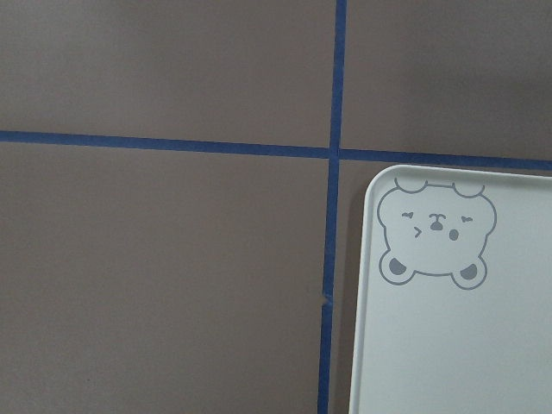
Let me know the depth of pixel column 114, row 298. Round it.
37 cm
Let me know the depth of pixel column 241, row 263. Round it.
37 cm
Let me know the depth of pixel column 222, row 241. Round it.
37 cm
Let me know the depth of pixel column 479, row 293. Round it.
37 cm
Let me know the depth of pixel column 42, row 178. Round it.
36 cm
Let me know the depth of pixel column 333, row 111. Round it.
37 cm
